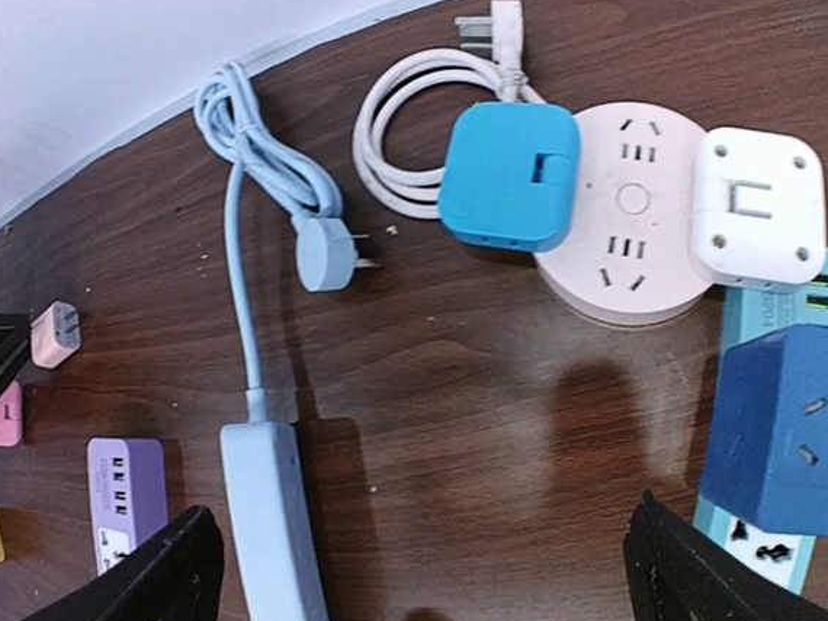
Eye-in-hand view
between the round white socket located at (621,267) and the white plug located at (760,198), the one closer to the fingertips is the round white socket.
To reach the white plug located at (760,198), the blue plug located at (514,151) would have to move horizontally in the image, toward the right.
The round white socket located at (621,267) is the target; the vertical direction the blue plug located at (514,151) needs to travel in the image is down.
